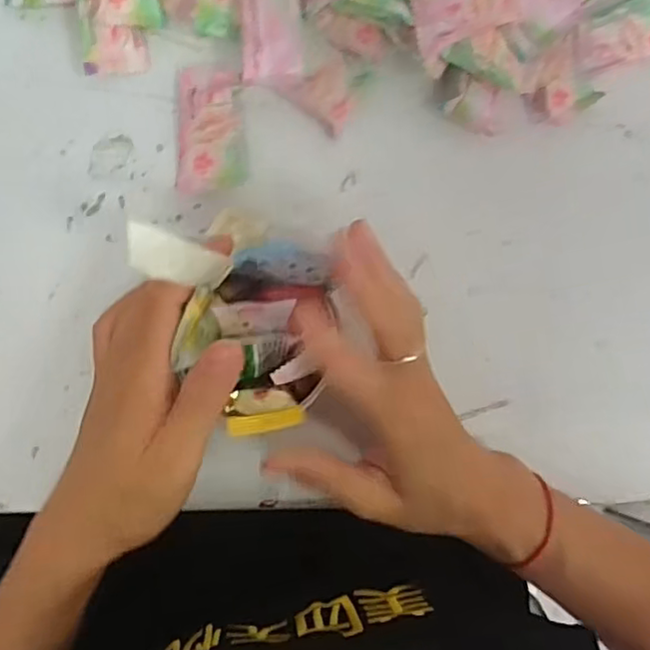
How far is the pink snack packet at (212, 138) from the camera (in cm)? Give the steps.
Endpoints: (210, 65), (210, 192)
True size ≈ 6.8 cm
Apparent size = 192 - 65 = 127 px
Focal length ≈ 620 px
Depth = focal length * true size / apparent size = 620 * 6.8 / 127 = 33.2 cm
